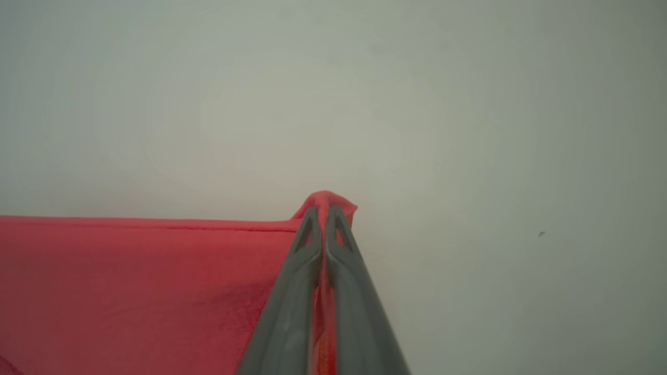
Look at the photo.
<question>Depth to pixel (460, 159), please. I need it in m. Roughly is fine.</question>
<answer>That's 0.19 m.</answer>
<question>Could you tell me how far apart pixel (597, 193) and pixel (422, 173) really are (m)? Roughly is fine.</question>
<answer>It comes to 0.17 m.</answer>
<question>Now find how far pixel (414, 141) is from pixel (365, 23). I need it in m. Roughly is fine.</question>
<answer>Roughly 0.09 m in a straight line.</answer>
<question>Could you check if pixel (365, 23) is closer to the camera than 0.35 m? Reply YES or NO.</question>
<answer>YES</answer>
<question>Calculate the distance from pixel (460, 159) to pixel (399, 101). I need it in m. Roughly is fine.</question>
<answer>Close to 0.06 m.</answer>
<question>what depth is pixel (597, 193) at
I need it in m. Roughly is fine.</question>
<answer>The camera is 0.22 m from pixel (597, 193).</answer>
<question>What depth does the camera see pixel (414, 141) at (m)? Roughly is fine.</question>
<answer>Around 0.19 m.</answer>
